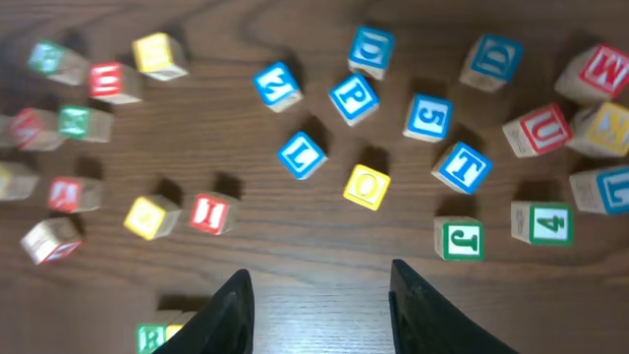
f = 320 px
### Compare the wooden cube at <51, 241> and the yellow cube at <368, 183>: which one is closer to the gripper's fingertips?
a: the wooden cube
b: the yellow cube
b

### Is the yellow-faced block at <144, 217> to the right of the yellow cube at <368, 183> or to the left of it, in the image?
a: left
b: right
a

